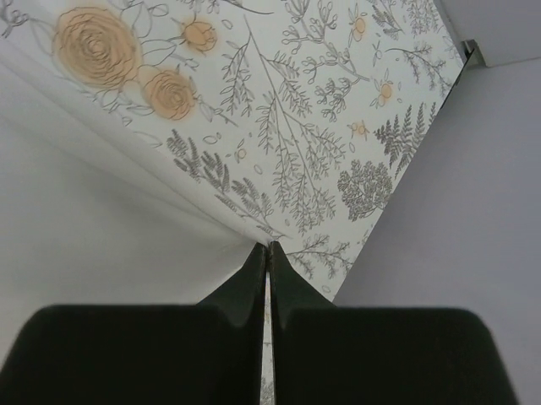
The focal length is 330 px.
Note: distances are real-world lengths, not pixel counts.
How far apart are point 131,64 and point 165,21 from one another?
0.102 ft

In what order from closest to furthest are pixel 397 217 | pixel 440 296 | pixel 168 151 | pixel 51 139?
pixel 51 139, pixel 168 151, pixel 440 296, pixel 397 217

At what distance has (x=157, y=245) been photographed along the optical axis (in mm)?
201

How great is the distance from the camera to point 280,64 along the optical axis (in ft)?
0.736

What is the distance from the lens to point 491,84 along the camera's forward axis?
34.8 centimetres

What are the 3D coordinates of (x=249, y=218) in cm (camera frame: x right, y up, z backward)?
(-1.5, -0.9, -23.1)

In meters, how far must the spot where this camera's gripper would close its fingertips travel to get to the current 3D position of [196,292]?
0.095

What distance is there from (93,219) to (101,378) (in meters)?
0.171

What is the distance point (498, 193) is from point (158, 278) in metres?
0.280

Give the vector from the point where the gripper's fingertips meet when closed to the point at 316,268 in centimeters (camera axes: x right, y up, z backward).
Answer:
(3.9, -3.2, -12.2)

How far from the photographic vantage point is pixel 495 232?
264 millimetres

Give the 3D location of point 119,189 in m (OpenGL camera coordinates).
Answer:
(-0.084, 0.009, -0.184)

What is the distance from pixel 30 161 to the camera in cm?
16.0

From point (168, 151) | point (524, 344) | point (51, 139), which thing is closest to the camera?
point (51, 139)

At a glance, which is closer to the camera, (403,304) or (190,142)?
(190,142)

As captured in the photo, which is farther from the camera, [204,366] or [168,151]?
[168,151]

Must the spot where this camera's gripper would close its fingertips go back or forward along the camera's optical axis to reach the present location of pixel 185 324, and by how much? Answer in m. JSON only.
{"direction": "back", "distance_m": 0.117}

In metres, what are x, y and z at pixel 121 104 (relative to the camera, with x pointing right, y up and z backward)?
(-0.080, 0.055, -0.176)

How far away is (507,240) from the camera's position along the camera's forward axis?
25.5 centimetres

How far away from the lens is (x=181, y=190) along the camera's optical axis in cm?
20.2

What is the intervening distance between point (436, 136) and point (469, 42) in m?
0.107

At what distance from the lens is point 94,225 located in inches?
7.11

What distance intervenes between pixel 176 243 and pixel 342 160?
145 millimetres

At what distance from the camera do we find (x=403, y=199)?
331 millimetres

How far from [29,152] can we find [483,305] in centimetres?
30.3

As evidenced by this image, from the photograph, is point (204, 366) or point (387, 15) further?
point (387, 15)

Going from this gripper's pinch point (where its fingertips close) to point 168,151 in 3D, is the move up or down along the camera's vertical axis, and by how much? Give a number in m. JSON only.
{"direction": "up", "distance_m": 0.051}
